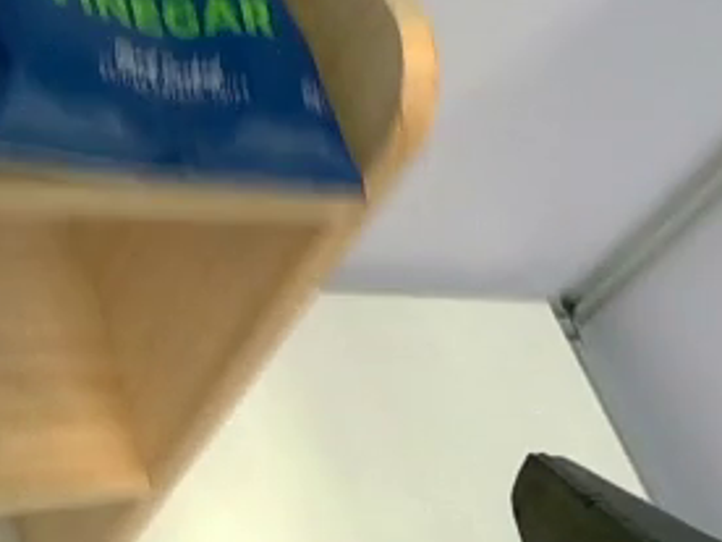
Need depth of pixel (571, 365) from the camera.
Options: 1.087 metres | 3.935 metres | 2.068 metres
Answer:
1.087 metres
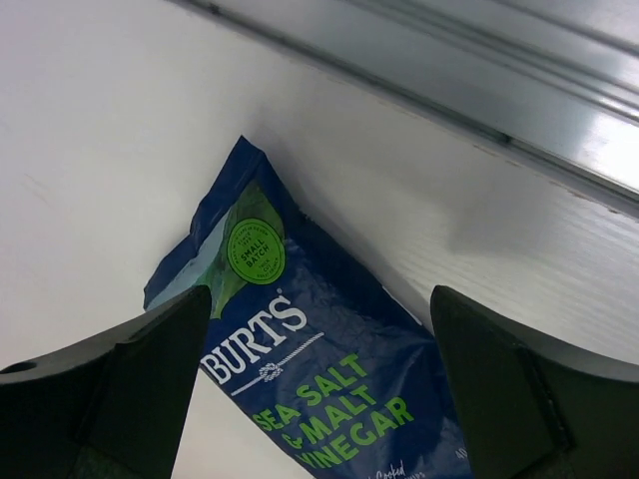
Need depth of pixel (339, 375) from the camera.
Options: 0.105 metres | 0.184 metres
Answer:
0.184 metres
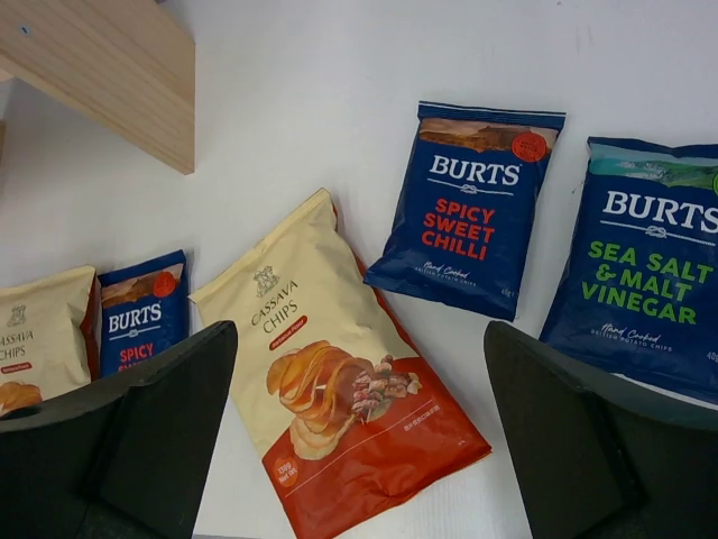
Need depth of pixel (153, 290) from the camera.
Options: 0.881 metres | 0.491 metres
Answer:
0.491 metres
